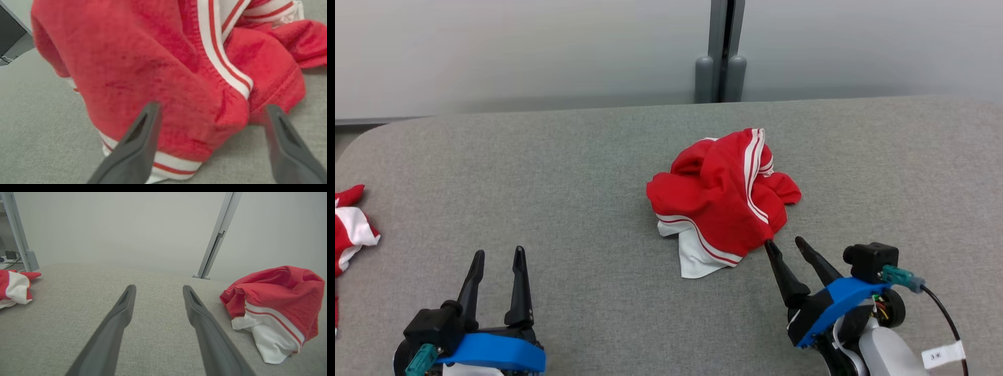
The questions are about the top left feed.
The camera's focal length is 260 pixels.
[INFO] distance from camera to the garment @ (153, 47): 0.134 m
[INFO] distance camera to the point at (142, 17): 0.143 m
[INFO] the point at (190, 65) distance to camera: 0.159 m
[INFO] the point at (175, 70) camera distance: 0.137 m
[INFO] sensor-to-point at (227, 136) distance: 0.149 m
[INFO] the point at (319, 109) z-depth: 0.155 m
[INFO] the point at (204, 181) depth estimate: 0.165 m
